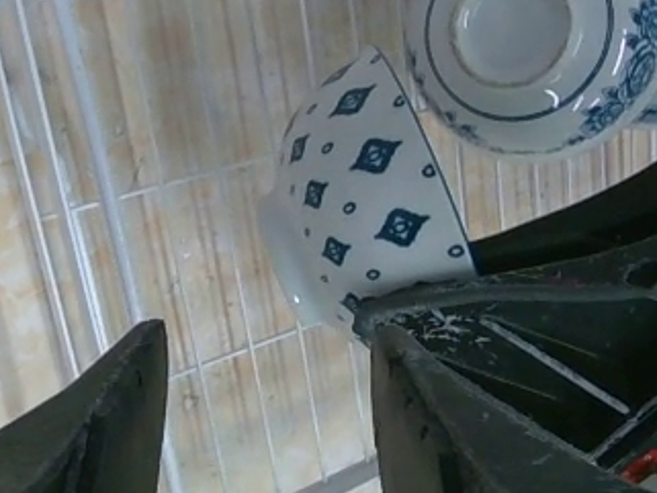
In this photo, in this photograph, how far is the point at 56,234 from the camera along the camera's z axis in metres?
0.355

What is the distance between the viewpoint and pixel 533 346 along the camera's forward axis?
0.226m

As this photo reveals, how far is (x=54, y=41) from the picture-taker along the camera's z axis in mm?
339

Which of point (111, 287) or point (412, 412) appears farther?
point (111, 287)

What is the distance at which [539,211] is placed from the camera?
51.4 centimetres

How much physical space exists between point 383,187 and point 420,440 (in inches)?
5.20

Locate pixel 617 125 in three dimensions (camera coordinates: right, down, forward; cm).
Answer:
(12.4, -5.2, 35.5)

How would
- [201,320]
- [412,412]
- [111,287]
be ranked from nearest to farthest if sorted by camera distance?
[412,412], [111,287], [201,320]

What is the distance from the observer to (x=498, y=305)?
22.1 cm

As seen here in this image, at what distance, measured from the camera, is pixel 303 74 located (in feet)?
1.336

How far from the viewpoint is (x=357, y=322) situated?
23.6 centimetres

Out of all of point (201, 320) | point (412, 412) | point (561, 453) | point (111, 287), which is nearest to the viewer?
point (561, 453)

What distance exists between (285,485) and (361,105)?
281 mm

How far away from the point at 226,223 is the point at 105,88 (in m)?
0.090

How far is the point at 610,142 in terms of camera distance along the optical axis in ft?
1.757

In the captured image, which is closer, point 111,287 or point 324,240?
point 324,240

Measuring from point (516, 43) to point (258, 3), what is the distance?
131mm

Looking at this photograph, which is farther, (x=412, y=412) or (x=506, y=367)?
(x=506, y=367)

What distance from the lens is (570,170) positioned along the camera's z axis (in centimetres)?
52.1

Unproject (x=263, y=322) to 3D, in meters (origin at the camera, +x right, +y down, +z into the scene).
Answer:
(-0.035, 0.040, 0.423)

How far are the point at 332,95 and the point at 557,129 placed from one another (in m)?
0.134

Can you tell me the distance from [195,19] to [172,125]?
5.1 cm

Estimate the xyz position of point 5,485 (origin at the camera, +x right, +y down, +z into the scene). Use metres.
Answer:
(-0.032, 0.023, 0.076)
